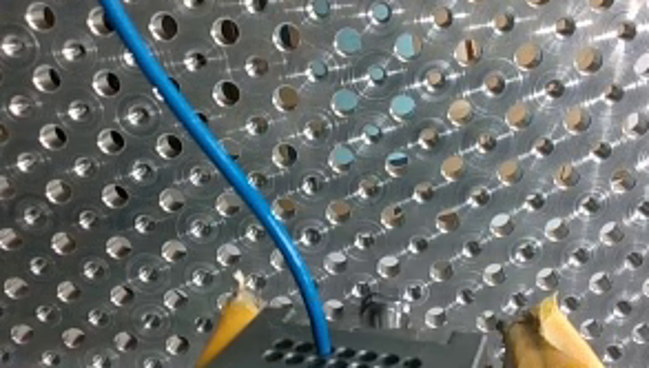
Query: Looking at this photo, what's the depth of the spot at pixel (x=328, y=262)?
[1] 1.29m [2] 0.25m [3] 0.43m [4] 0.75m
Result: [2] 0.25m
Query: Need depth of the spot at pixel (x=424, y=320) from the camera.
[1] 0.25m [2] 0.39m
Result: [1] 0.25m
Query: So is the spot at pixel (x=151, y=29) further from the camera than 0.5m, would you say?
[1] No [2] Yes
Result: [1] No
Query: Depth of the spot at pixel (x=134, y=125) from the viewer?
[1] 0.24m [2] 0.12m [3] 0.48m [4] 0.95m
Result: [1] 0.24m
Query: I need to know if the spot at pixel (x=67, y=193) is closer than 0.1m to the camera.
[1] Yes [2] No
Result: [2] No
Query: need distance the spot at pixel (x=328, y=262) to the spot at pixel (x=134, y=125)
[1] 0.05m [2] 0.08m
Result: [2] 0.08m
Query: What's the depth to the spot at pixel (x=235, y=9)?
[1] 0.46m [2] 0.23m
Result: [2] 0.23m
Query: Give an estimate of the distance between the spot at pixel (x=450, y=216) and the spot at pixel (x=151, y=29).
[1] 0.05m [2] 0.12m [3] 0.07m
Result: [2] 0.12m
